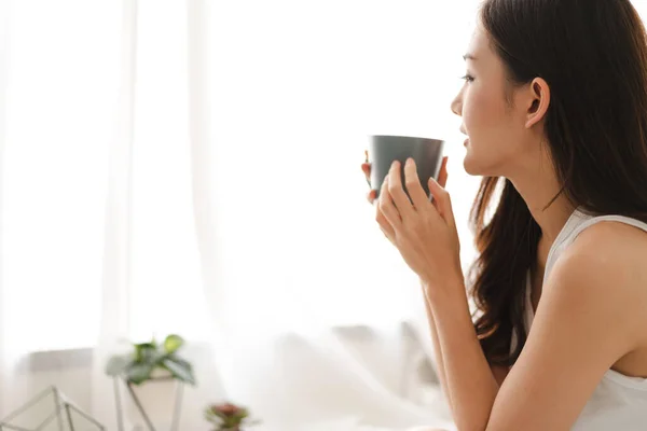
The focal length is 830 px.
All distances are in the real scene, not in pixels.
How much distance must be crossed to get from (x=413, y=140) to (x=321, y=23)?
50.7 inches

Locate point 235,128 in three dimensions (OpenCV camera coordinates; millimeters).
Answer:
(-243, -240, 2291)

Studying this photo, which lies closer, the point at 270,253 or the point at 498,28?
the point at 498,28

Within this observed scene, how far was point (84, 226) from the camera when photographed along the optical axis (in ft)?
7.11

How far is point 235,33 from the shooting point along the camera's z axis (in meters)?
2.28

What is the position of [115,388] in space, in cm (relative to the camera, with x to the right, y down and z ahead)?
(-55, 45, 217)

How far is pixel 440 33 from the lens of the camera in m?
2.46

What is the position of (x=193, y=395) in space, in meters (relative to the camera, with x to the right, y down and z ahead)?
(-0.37, 0.51, 2.32)

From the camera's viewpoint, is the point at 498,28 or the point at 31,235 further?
the point at 31,235

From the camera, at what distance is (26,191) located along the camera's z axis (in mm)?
2107

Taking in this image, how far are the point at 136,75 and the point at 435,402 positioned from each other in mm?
1271

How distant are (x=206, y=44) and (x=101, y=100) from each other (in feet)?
1.04

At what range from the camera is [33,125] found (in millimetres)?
2105

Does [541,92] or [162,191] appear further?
[162,191]

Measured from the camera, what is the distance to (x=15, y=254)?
6.89 ft

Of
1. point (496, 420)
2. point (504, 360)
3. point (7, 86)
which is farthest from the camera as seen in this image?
point (7, 86)

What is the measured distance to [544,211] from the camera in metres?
1.25

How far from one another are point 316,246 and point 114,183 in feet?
1.96

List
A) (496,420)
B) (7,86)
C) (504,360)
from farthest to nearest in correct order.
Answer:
(7,86) > (504,360) > (496,420)

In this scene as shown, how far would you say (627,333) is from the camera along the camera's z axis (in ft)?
3.45

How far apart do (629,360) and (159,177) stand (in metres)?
1.44

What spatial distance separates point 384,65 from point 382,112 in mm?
139

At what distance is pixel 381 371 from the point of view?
2.47 meters
